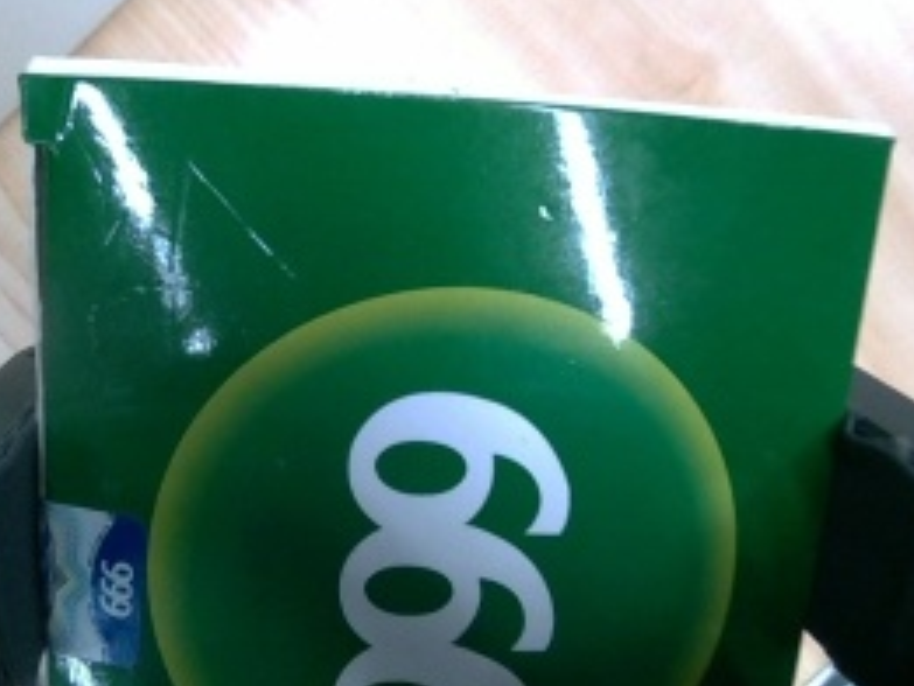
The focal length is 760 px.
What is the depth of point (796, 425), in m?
0.074
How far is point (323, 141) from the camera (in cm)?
6.8
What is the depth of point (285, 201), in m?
0.069
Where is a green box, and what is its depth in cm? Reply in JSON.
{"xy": [449, 323], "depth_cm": 7.0}
